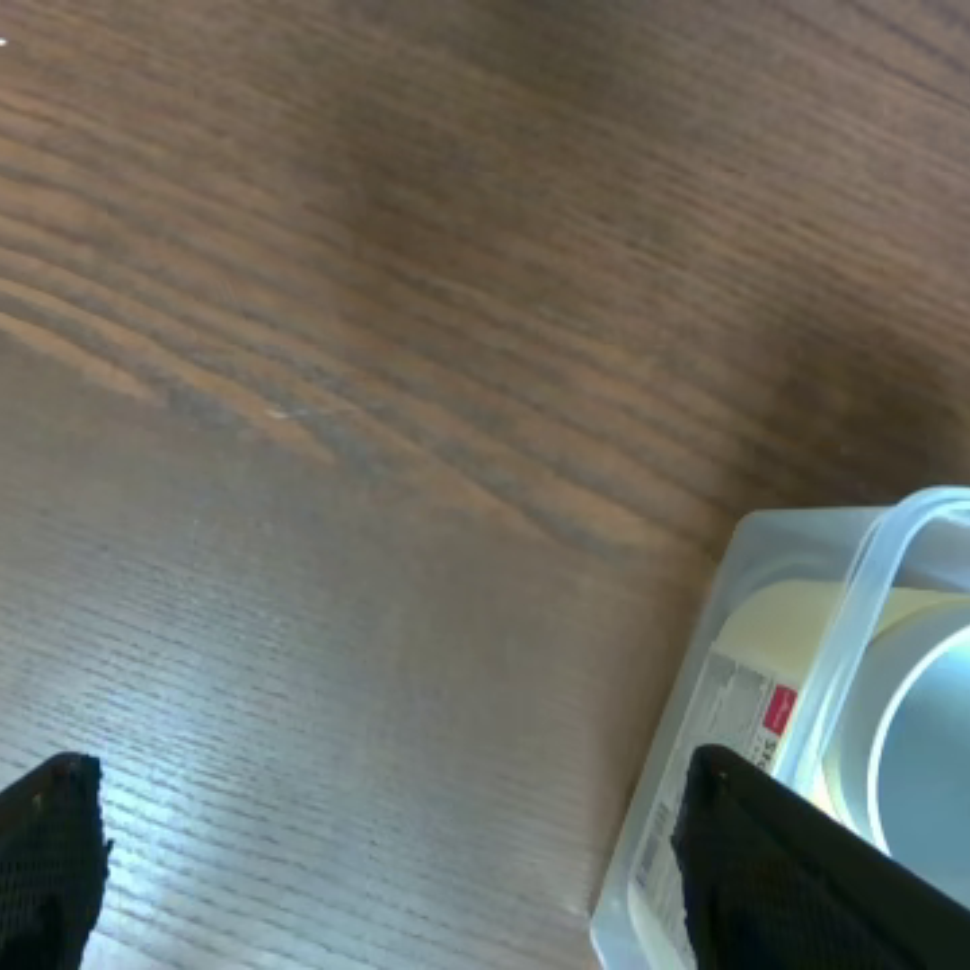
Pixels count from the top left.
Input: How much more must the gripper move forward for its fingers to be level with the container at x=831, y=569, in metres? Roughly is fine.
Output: Around 0.12 metres forward.
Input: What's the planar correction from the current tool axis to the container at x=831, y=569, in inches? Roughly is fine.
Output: Move 5 inches to the right and 2 inches down.
